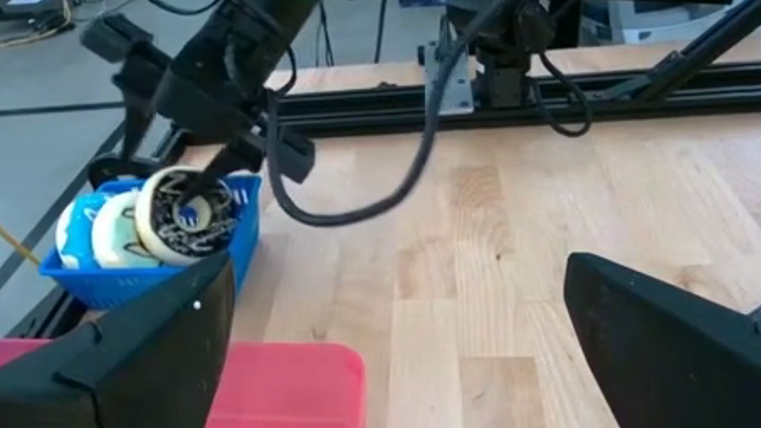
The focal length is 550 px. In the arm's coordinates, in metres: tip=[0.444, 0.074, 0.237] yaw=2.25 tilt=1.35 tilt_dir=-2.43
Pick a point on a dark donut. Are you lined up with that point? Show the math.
Dark donut: pixel (185, 212)
Where the gripper would land if it went straight down: below the picture
Gap right in the picture ≈ -0.165 m
Gap up in the picture ≈ 0.263 m
Picture right, in the arm's axes = (cos(yaw), sin(yaw)) = (cos(2.25), sin(2.25)) = (-0.628, 0.778)
Picture up, in the arm's axes = (-sin(yaw), cos(yaw)) = (-0.778, -0.628)
Move = gap right * picture right + gap up * picture up = -0.165 * (-0.628, 0.778) + 0.263 * (-0.778, -0.628) = (-0.101, -0.294) m
Goal = tip + move = (0.444, 0.074) + (-0.101, -0.294) = (0.343, -0.220) m
Distance to move = sqrt((-0.101)^2 + (-0.294)^2) = 0.311 m
Lined up (within 0.02 m)? 0.311 >= 0.02, so no
